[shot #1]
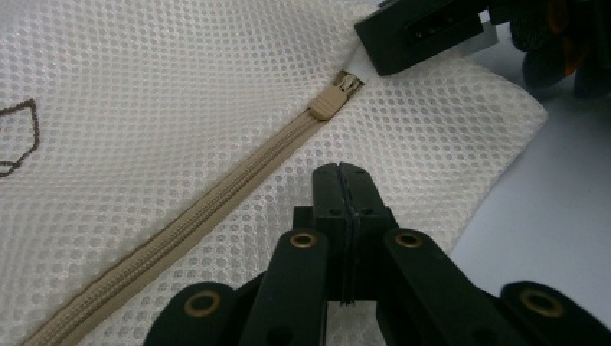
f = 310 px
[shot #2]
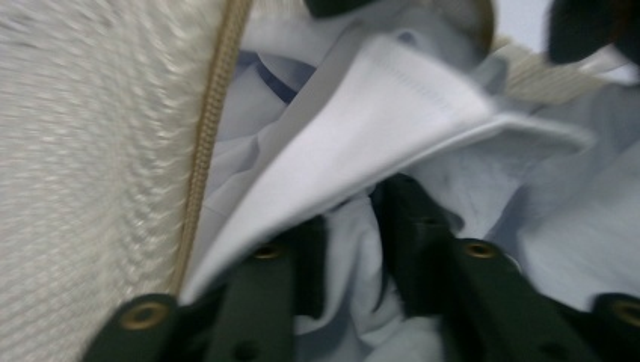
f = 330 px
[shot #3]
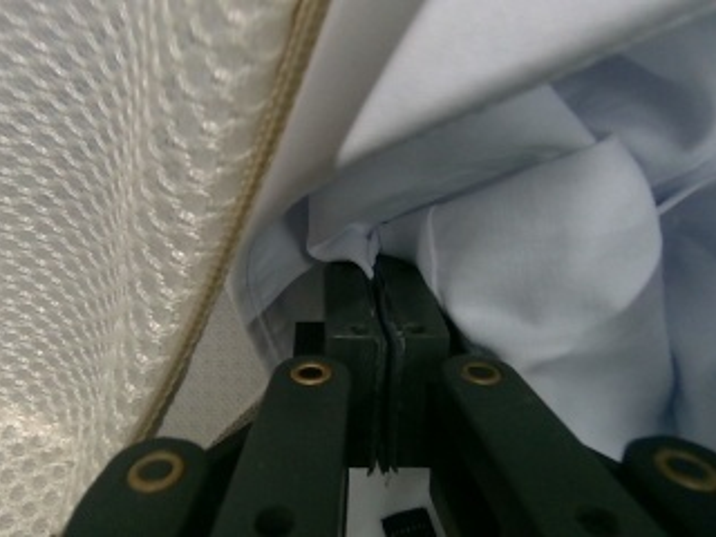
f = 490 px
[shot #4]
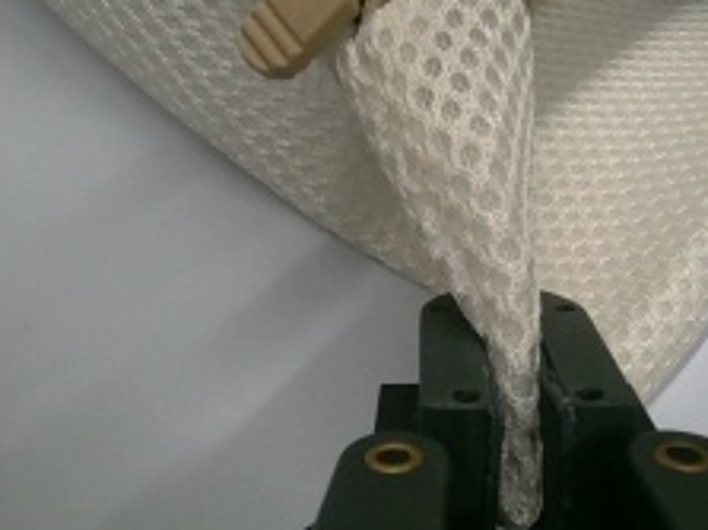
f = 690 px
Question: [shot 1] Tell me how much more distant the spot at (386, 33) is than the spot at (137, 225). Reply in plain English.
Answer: Behind the spot at (137, 225), at a greater camera distance, sits the spot at (386, 33), by 3.0 cm.

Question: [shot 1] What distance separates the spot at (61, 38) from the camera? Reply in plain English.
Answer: The picture puts the spot at (61, 38) at a depth of 13.2 cm.

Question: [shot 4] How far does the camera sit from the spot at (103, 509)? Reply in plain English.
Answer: The estimated depth of the spot at (103, 509) from the camera is 9.9 cm.

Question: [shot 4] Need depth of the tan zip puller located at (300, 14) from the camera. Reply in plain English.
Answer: The camera depth at the tan zip puller located at (300, 14) is 7.9 cm.

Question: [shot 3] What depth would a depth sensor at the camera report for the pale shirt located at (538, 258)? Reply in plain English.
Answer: Along the camera's viewing axis, the pale shirt located at (538, 258) is 9.5 cm out.

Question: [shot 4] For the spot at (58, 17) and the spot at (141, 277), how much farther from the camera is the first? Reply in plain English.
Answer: Compared with the spot at (141, 277), the spot at (58, 17) is farther from the lens by 3.4 cm.

